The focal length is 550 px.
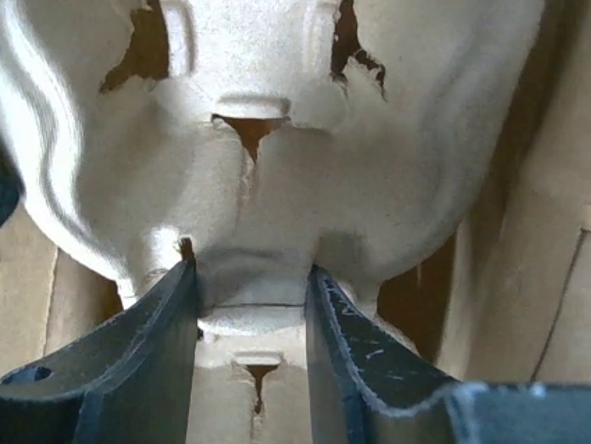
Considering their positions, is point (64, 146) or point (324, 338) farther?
point (64, 146)

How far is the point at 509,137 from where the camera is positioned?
13.3 centimetres

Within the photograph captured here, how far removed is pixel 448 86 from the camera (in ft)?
0.378

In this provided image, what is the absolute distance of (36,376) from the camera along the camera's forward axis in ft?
0.240

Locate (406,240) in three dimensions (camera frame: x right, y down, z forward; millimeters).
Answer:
(27, 4, 135)

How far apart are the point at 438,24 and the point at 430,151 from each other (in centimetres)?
2.8

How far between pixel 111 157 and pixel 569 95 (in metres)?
0.105

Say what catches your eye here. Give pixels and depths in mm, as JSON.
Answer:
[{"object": "brown cup carrier", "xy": [253, 84], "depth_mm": 134}]

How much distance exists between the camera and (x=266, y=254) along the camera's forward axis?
13.9 cm

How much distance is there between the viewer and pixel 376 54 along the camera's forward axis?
12.4 centimetres

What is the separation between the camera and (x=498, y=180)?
0.138 meters

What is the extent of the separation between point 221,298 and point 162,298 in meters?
0.032

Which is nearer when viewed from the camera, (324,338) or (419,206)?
(324,338)

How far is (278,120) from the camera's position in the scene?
0.140m

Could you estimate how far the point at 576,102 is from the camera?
11.8 cm

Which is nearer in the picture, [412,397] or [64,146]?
[412,397]

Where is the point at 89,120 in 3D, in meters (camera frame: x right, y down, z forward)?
(-0.046, -0.022, 0.118)
